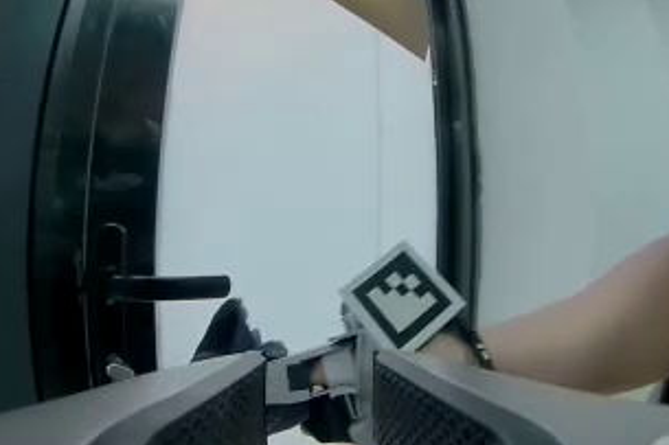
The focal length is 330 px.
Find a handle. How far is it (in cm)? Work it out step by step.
Location: (169, 288)
Opposite edges: (108, 289), (229, 289)
Size in the image = 229 − 108 = 121 px
Actual size ≈ 11.7 cm
Distance from the camera = focal length × actual size ÷ size in the image = 330 × 11.7 ÷ 121 = 31.9 cm
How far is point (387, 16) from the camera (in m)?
0.662
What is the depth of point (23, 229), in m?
0.208
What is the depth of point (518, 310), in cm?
79.4
